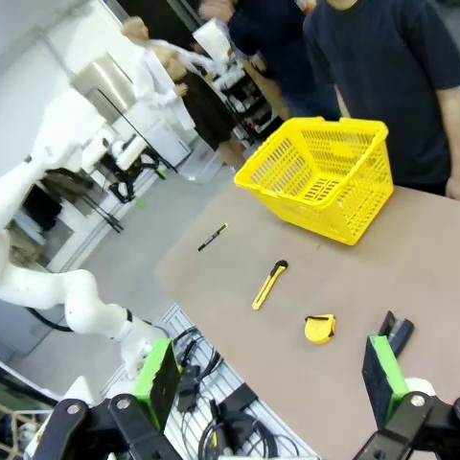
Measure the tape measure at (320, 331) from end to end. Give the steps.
Physical size ≈ 6.2 cm
Edges: (320, 314), (320, 344)
Apparent size = 344 − 314 = 30 px
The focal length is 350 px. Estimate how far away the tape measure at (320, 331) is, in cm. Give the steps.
Distance from the camera = focal length × physical size ÷ apparent size = 350 × 6.2 ÷ 30 = 72.3 cm
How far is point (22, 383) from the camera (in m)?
0.805
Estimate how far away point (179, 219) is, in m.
3.337
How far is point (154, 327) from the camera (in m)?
1.163
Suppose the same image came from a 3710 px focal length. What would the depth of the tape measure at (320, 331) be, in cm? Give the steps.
Distance from the camera = focal length × physical size ÷ apparent size = 3710 × 6.2 ÷ 30 = 766.7 cm
